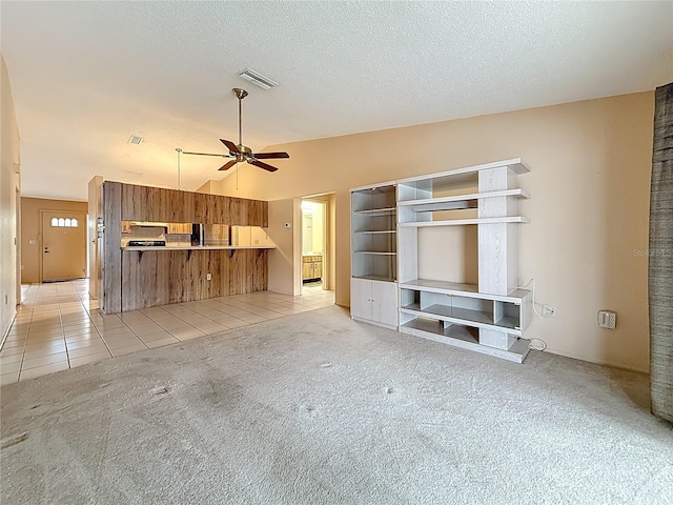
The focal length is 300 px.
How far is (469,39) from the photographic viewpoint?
7.07ft

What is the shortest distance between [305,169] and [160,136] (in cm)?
251

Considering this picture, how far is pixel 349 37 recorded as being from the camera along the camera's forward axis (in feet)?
7.49

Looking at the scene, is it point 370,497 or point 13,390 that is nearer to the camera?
point 370,497

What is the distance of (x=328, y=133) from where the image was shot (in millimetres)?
4836

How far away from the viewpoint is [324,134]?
194 inches

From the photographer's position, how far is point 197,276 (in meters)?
5.84

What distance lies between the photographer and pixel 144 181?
7.74 m

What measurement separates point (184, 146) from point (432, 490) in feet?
20.6

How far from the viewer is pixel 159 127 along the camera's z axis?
4.76 meters

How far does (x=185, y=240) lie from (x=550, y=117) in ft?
19.8

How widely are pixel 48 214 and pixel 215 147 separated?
6.88 meters

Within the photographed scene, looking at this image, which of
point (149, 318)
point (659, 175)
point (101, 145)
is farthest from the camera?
point (101, 145)

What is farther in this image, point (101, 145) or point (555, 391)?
point (101, 145)

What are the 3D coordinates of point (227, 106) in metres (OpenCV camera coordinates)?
(-1.42, -1.89, 3.94)

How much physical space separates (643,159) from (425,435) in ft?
9.58

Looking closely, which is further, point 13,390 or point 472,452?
point 13,390

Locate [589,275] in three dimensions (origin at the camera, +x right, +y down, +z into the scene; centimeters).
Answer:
(240, 21, 287)

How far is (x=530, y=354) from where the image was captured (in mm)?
3035

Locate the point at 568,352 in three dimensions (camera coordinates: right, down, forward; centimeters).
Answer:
(229, 99, 299)

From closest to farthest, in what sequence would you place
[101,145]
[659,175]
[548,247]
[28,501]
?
[28,501], [659,175], [548,247], [101,145]

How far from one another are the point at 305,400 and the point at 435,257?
8.22 ft

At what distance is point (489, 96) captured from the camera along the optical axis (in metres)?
2.95
